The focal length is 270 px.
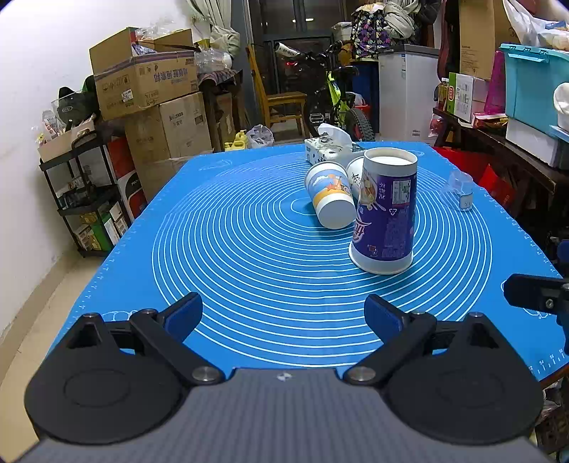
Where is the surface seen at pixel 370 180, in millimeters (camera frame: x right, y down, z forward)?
(82, -51, 246)

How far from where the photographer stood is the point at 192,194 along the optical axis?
1.651 ft

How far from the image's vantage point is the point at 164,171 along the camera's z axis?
1101mm

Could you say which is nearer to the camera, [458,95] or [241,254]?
[241,254]

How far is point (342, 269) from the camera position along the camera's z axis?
296 mm

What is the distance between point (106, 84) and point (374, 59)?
6.120ft

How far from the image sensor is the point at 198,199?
481 millimetres

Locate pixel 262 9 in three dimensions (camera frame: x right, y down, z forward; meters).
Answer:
(-0.271, -2.666, 2.323)

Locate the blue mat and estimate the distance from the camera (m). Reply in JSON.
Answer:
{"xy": [249, 249], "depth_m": 0.343}

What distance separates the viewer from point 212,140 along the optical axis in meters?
1.426

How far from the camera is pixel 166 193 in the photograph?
53.1 cm

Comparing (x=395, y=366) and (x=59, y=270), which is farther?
(x=59, y=270)

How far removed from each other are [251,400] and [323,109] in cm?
180.4

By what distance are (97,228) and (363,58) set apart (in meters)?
2.154

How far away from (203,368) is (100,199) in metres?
1.222

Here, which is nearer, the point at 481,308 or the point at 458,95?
the point at 481,308

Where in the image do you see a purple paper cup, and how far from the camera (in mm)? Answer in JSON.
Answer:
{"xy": [386, 214], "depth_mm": 248}

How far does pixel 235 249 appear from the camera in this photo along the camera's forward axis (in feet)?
1.135

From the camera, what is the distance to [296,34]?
2.503m
